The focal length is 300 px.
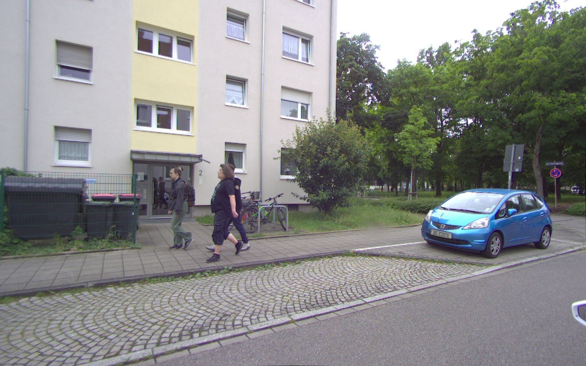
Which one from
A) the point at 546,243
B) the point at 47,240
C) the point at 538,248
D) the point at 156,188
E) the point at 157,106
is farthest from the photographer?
the point at 156,188

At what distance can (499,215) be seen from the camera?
7.08 meters

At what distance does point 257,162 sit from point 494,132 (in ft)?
63.0

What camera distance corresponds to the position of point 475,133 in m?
29.2

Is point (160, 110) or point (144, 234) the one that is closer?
point (144, 234)

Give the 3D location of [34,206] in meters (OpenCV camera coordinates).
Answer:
(-5.11, 0.40, 5.87)

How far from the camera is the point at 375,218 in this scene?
1070 centimetres

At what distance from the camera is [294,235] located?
327 inches

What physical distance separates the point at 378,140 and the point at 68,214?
40.6 m

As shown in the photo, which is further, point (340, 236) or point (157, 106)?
point (157, 106)

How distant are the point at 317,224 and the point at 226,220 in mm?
4599

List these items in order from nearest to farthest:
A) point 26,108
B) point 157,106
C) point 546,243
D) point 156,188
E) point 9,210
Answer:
point 9,210, point 546,243, point 26,108, point 157,106, point 156,188

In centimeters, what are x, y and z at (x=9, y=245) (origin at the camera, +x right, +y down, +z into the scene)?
(-533, 108, 559)

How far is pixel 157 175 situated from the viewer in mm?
12803

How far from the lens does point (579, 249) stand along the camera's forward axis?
7.82m

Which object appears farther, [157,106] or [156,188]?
[156,188]

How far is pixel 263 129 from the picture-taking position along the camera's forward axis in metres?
13.7

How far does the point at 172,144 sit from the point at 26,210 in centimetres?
615

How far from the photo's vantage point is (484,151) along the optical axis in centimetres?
2913

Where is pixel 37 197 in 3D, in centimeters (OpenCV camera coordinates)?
(-505, 23, 589)

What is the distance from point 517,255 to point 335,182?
21.2 feet

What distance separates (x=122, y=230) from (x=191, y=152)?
5773 millimetres

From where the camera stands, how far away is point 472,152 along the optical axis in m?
28.9
